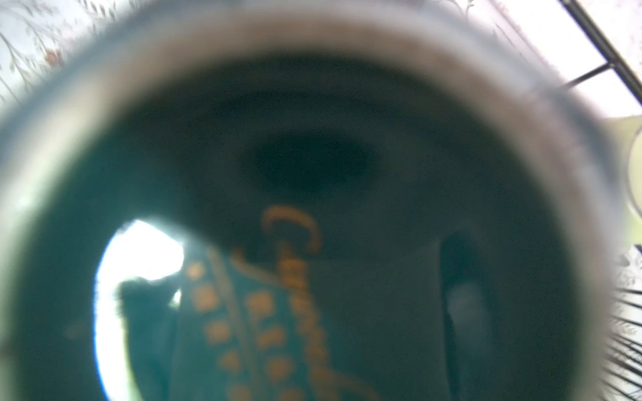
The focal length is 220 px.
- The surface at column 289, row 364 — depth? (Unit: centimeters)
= 7.1
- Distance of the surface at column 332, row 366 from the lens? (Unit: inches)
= 2.5
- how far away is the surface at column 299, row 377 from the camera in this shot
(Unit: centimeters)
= 6.0
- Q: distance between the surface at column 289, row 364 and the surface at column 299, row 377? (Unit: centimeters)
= 1.2
